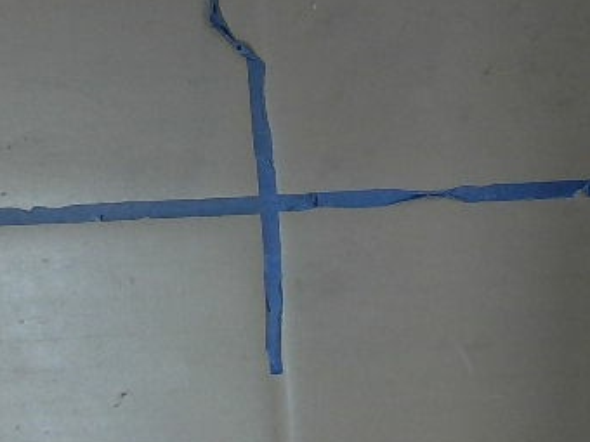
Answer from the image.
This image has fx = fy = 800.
The distance between the lens and the spot at [214, 319] is 0.471m.
The range from the camera to the spot at [170, 148] is 0.457m.
distance from the spot at [170, 148] to the spot at [44, 236] is roughly 0.089m
From the lens, the spot at [30, 432] is about 0.488m away.
The actual distance between the spot at [214, 319] and the spot at [30, 432] is close to 0.132m.
The distance between the camera and the spot at [412, 368] comes out to 0.469m.
The spot at [44, 236] is at a depth of 0.469m.
